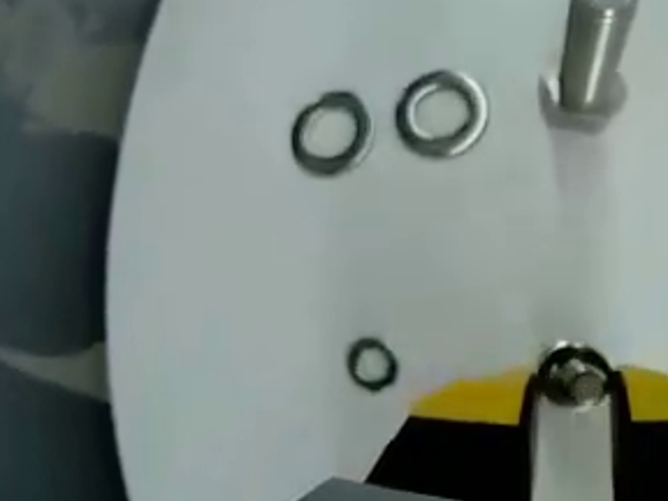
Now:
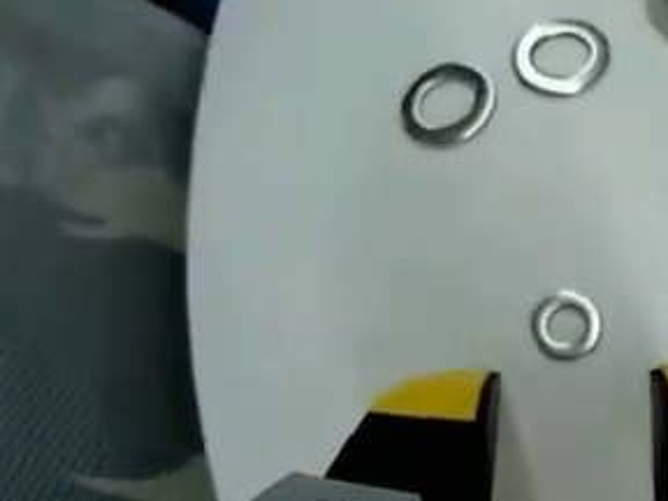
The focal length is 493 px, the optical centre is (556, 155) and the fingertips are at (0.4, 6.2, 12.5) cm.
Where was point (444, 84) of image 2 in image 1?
[333, 113]
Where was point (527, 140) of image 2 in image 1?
[386, 192]
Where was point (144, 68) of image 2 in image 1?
[102, 8]
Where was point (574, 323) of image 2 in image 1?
[378, 361]
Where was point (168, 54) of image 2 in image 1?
out of view
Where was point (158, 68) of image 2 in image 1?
[115, 8]
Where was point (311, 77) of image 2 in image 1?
[232, 67]
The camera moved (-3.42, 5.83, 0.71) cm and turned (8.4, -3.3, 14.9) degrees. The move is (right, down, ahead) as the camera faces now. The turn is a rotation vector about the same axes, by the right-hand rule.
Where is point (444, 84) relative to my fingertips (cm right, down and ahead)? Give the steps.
Match in image 1: (333, 113)
Lens distortion: noticeable, but triangulation still works here
With the camera's turn undone = (333, 113) rotated by (-8.4, 3.3, -14.9) degrees = (371, 239)
Shift in y = 239 - 84 = 155 px
Pixels from centre = 239 - 155 = 84 px
Depth = (focal length × move down - pixels from centre × move ahead) / shift = (493 × 5.83 - 84 × 0.71) / 155 = (2874.19 - 59.64) / 155 = 2814.55 / 155 = 18.2 cm
Right of the camera = (x - centre x) × depth / focal length = (444 - 556) × 18.2 / 493 = -4.1 cm
Down from the camera = (y - centre y) × depth / focal length = (84 - 155) × 18.2 / 493 = -2.6 cm
Offset = (right, down, depth) - fingertips = (-4.1, -2.6, 18.2) - (0.4, 6.2, 12.5) = (-4.5, -8.8, 5.7) cm
Between the fingers? no
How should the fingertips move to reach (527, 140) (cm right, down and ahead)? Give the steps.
Match in image 1: (386, 192)
Lens distortion: small
With the camera's turn undone = (386, 192) rotated by (-8.4, 3.3, -14.9) degrees = (437, 304)
Shift in y = 304 - 140 = 164 px
Pixels from centre = 304 - 155 = 149 px
Depth = (focal length × move down - pixels from centre × move ahead) / shift = (493 × 5.83 - 149 × 0.71) / 164 = (2874.19 - 105.79) / 164 = 2768.4 / 164 = 16.9 cm
Right of the camera = (x - centre x) × depth / focal length = (527 - 556) × 16.9 / 493 = -1.0 cm
Down from the camera = (y - centre y) × depth / focal length = (140 - 155) × 16.9 / 493 = -0.5 cm
Offset = (right, down, depth) - fingertips = (-1.0, -0.5, 16.9) - (0.4, 6.2, 12.5) = (-1.4, -6.7, 4.4) cm
Between the fingers? no
